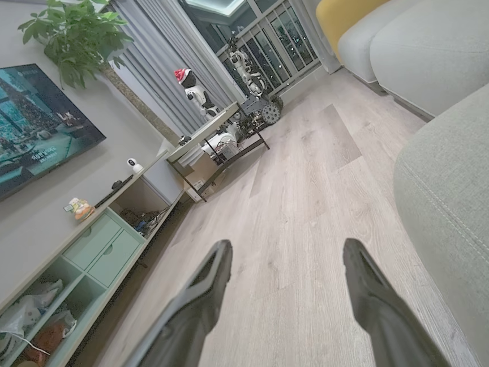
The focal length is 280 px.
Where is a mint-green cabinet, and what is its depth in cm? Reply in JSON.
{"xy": [93, 251], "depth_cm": 156.0}
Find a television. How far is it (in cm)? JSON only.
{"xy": [3, 129], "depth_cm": 174.3}
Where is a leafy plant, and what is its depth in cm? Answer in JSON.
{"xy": [74, 33], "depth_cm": 261.9}
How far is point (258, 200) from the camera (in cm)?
166.2
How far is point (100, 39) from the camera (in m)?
2.798
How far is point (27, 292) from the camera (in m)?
1.349
